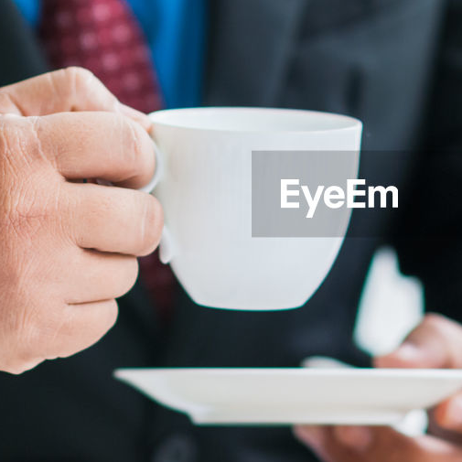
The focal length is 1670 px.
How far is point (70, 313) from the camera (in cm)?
58.7
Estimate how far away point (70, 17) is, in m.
0.803
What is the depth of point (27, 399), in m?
0.843
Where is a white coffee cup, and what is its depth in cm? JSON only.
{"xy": [226, 203], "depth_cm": 60.1}
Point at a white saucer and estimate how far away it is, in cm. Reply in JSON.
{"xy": [297, 392], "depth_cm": 65.2}
